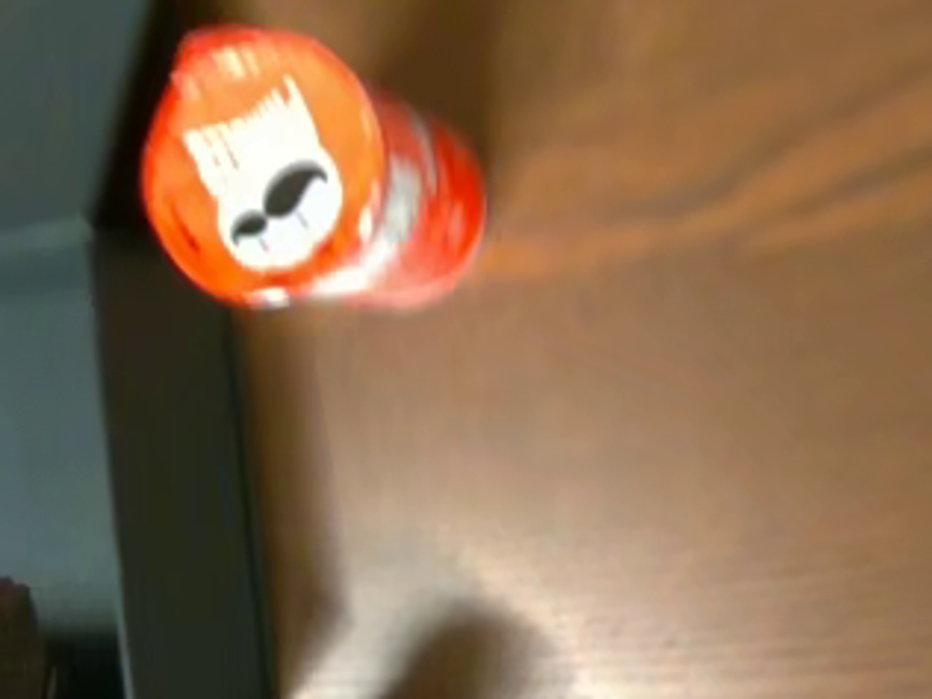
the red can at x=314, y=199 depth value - 25.5 centimetres
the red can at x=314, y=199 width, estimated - 6.7 centimetres
